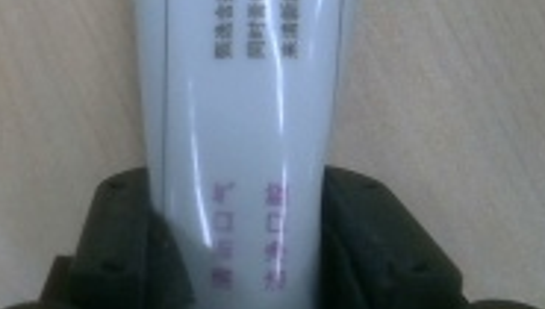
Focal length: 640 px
In the real scene, the spot at [157, 63] and the white toothpaste tube near [257, 45] are separated by 13 mm, point to point.
The direct distance between the spot at [66, 33] and the spot at [419, 257] works out to 73 mm.
Relative to the camera, the white toothpaste tube near [257, 45] sits at a depth of 80 mm.
